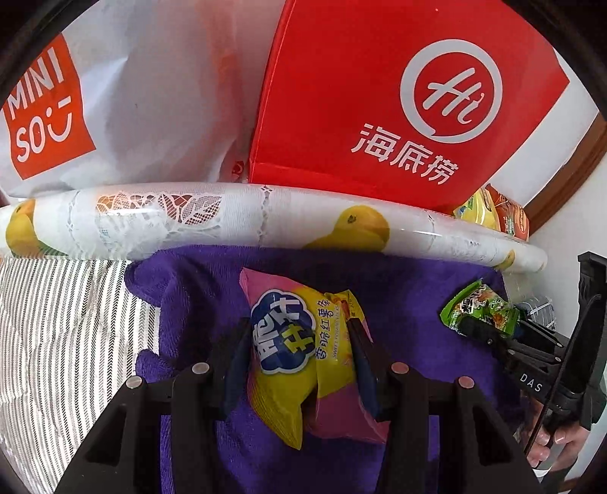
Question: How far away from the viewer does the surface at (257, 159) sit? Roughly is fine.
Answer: Estimated at 6 inches.

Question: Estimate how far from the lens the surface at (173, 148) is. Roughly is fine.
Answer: Estimated at 5 inches.

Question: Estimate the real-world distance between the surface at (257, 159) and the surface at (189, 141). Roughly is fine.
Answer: Around 2 inches, point to point.

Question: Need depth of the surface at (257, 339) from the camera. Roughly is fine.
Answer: I'd estimate 4 inches.

